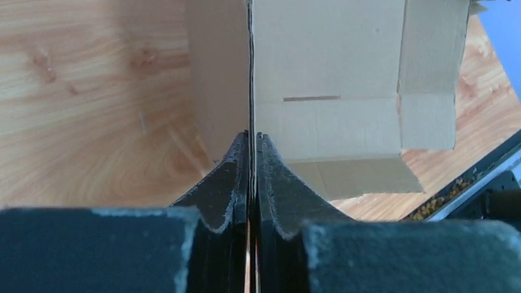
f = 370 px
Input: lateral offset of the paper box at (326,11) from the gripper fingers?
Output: 66 mm right.
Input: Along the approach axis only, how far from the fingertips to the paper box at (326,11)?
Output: ~201 mm.
